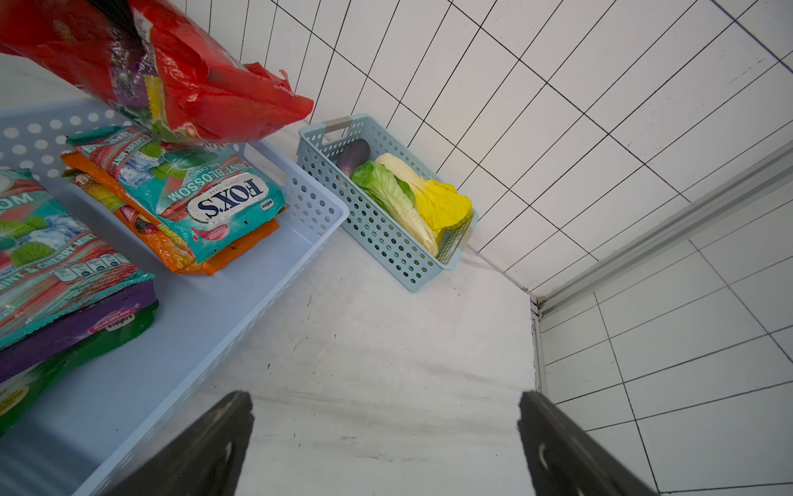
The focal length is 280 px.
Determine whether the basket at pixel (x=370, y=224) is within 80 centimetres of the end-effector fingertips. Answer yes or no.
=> Yes
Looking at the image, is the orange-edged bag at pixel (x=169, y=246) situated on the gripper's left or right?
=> left
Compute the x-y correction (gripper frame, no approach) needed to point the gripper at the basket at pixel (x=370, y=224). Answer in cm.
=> left 2.7 and down 7.0
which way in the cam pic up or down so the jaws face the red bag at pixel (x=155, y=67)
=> up
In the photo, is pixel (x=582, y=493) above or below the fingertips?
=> Below
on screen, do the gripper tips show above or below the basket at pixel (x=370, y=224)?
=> Below
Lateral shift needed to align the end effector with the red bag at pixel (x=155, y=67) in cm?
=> left 14.7
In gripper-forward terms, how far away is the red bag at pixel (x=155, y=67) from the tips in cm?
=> 14.1
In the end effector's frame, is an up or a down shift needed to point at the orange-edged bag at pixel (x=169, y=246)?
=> down
